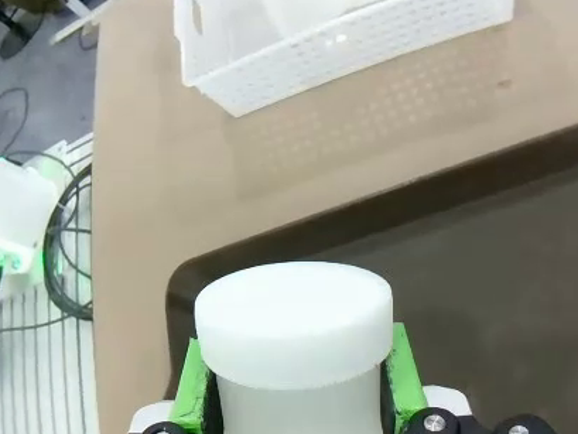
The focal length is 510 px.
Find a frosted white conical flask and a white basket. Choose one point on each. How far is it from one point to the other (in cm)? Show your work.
Frosted white conical flask: at (296, 334), depth ≈ 11.0 cm
White basket: at (267, 61), depth ≈ 39.0 cm
Gap in the image plane ≈ 16.9 cm
Depth gap = 39.0 − 11.0 = 28.0 cm
Distance = √(gap in the image plane² + depth gap²) = √(16.9² + 28.0²) = 32.7 cm
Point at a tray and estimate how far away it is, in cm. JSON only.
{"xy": [550, 301], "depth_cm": 30.8}
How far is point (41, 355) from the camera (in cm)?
66.8
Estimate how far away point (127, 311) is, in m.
0.444
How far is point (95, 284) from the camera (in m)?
0.470
